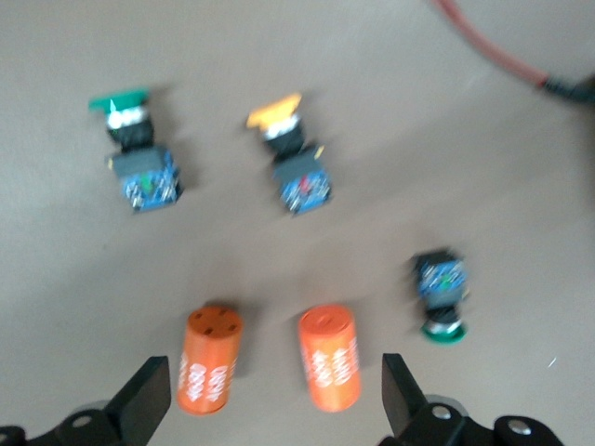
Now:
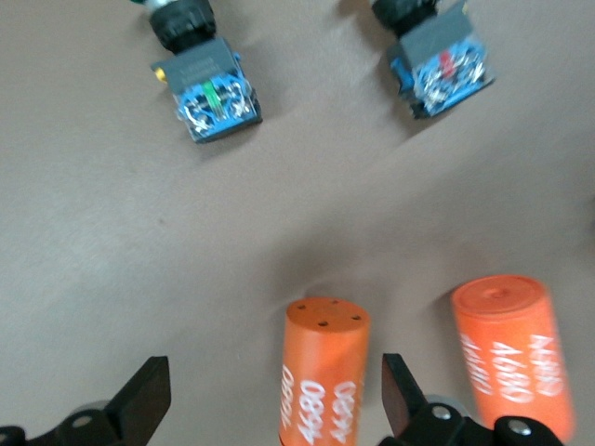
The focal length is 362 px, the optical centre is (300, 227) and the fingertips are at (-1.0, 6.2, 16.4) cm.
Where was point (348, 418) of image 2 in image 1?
[220, 385]
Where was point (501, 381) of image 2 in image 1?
[317, 374]
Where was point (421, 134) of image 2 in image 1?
[289, 217]
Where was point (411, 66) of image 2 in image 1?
[281, 183]
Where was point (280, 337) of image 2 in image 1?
[186, 330]
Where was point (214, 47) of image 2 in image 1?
[151, 153]
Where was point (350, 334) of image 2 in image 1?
[225, 339]
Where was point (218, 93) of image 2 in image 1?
[151, 181]
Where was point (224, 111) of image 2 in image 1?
[153, 195]
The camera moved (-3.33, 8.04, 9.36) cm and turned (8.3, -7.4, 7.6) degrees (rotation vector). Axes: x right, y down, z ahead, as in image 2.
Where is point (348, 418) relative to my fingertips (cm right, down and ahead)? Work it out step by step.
Same point in image 1: (220, 385)
Lens distortion: small
Without the rotation = (220, 385) rotated by (-8.3, 7.4, -7.6) degrees = (290, 456)
Disparity in x = 290 - 348 = -58 px
Pixels from centre = 290 - 300 = -10 px
Depth = (focal length × move right - pixels from centre × move ahead) / disparity = (362 × (-3.33) - (-10) × 9.36) / (-58) = (-1205.46 - (-93.6)) / (-58) = -1111.86 / (-58) = 19.2 cm
Right of the camera = (x - centre x) × depth / focal length = (348 - 300) × 19.2 / 362 = 2.5 cm
Down from the camera = (y - centre y) × depth / focal length = (418 - 227) × 19.2 / 362 = 10.1 cm
Offset = (right, down, depth) - fingertips = (2.5, 10.1, 19.2) - (-1.0, 6.2, 16.4) = (3.5, 3.9, 2.8) cm
If I closed now, would that point be between the fingertips? no
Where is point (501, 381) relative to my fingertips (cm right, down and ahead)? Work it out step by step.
Same point in image 1: (317, 374)
Lens distortion: small
Without the rotation = (317, 374) rotated by (-8.3, 7.4, -7.6) degrees = (392, 436)
Disparity in x = 392 - 501 = -109 px
Pixels from centre = 392 - 300 = 92 px
Depth = (focal length × move right - pixels from centre × move ahead) / disparity = (362 × (-3.33) - 92 × 9.36) / (-109) = (-1205.46 - 861.12) / (-109) = -2066.58 / (-109) = 19.0 cm
Right of the camera ≈ 10.7 cm
Down from the camera ≈ 8.2 cm
Offset = (right, down, depth) - fingertips = (10.7, 8.2, 19.0) - (-1.0, 6.2, 16.4) = (11.7, 2.0, 2.6) cm
If I closed now, would that point be between the fingertips? no
